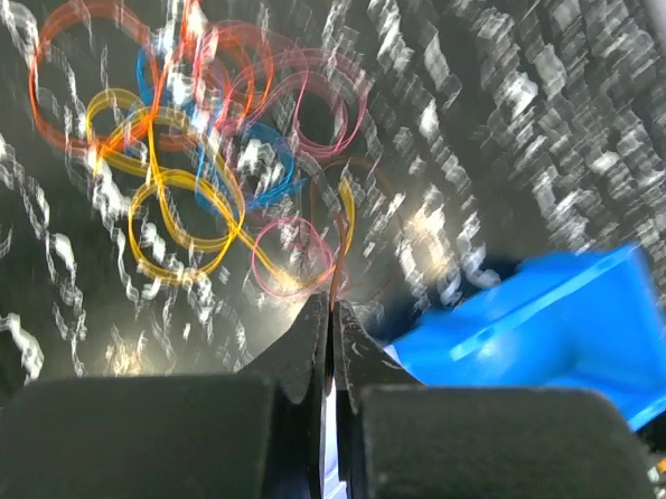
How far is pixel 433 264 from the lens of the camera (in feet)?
1.506

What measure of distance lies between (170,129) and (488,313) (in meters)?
0.330

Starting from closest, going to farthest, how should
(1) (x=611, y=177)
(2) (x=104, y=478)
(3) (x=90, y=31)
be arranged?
(2) (x=104, y=478)
(3) (x=90, y=31)
(1) (x=611, y=177)

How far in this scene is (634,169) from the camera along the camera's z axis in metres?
0.536

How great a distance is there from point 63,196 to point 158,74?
5.36 inches

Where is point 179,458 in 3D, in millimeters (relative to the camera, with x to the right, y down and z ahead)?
(-11, 15, 32)

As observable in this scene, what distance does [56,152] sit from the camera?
0.371 m

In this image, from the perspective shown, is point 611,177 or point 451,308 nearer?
point 451,308

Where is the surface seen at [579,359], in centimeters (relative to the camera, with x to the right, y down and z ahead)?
(28.3, 12.7, 49.4)

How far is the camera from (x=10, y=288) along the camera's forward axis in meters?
0.359

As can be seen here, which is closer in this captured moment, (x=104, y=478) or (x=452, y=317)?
(x=104, y=478)

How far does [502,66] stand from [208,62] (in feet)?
1.056

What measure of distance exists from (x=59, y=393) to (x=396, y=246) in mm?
424

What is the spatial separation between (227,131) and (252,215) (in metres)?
0.082

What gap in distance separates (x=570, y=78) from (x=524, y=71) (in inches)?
2.59

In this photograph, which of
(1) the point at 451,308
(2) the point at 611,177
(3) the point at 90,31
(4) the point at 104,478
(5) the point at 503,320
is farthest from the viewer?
(2) the point at 611,177

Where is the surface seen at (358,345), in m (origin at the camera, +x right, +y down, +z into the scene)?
(0.006, 0.021, 0.096)

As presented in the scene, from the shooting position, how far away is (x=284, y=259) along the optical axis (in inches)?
16.48

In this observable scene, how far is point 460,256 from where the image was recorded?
18.42 inches

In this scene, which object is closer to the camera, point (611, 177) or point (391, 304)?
point (391, 304)

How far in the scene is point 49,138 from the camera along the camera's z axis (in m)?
0.370

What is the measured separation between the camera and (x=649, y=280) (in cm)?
53.7

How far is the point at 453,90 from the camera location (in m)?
0.473
